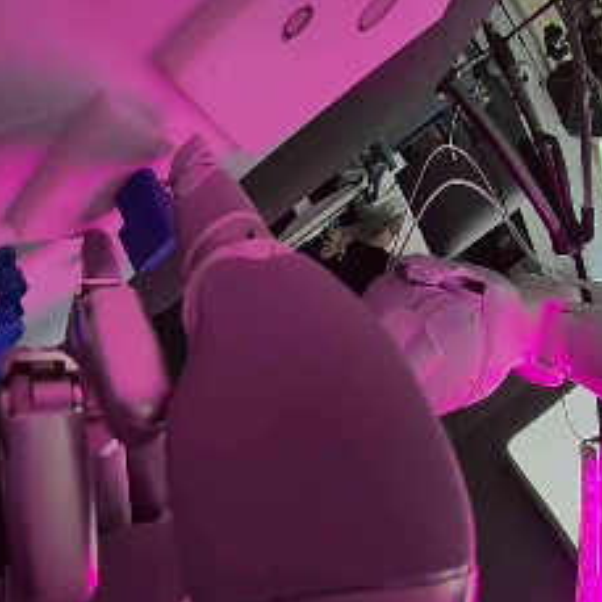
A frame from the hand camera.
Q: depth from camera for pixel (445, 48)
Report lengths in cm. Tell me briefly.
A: The camera is separated from pixel (445, 48) by 32.8 cm.
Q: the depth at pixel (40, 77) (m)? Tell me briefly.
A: From the lens, pixel (40, 77) is about 0.058 m away.
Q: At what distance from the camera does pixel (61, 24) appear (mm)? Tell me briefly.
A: Looking through the camera, pixel (61, 24) is about 52 mm away.
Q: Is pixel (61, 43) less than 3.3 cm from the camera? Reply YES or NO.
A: NO
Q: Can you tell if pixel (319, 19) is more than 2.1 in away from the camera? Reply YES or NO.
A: YES
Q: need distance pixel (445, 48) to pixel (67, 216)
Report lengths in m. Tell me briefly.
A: The estimated distance from pixel (67, 216) to pixel (445, 48) is 0.372 m.
